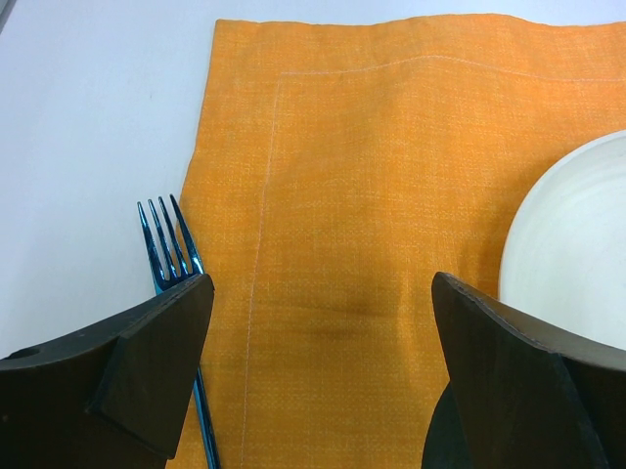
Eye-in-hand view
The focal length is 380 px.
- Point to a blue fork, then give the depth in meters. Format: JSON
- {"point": [171, 244], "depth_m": 0.19}
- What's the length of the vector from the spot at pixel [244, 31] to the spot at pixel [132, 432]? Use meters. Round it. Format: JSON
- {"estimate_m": 0.24}
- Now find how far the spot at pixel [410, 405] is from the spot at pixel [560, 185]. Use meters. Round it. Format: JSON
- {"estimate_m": 0.13}
